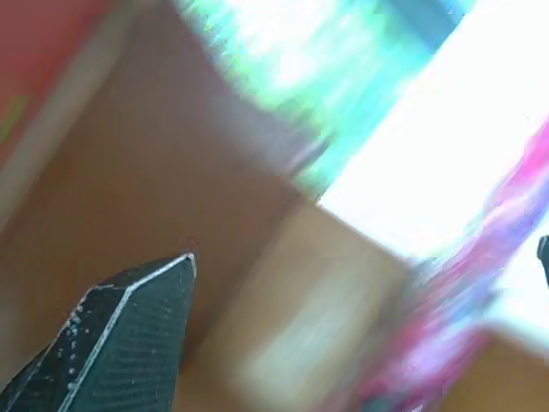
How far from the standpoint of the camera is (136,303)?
3.02 inches

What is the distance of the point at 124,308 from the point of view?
73 millimetres

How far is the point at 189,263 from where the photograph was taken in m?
0.105

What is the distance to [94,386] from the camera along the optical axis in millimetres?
64

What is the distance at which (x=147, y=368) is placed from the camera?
8.0 centimetres

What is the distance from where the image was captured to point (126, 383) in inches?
2.84

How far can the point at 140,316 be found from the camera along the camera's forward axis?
0.256 feet
